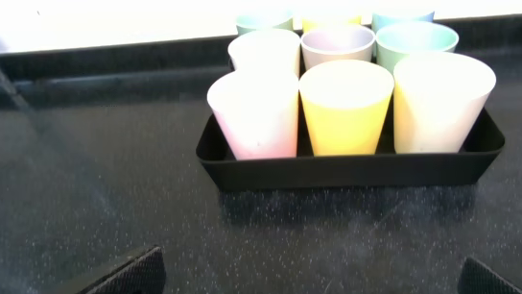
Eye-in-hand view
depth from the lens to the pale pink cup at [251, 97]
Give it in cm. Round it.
28 centimetres

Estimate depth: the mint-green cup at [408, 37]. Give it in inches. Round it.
13 inches

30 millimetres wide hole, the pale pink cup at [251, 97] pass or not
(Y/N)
N

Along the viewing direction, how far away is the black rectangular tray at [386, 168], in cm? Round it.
26 centimetres

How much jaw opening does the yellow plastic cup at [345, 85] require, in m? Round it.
0.07 metres

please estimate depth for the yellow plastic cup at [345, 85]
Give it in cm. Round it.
28 centimetres

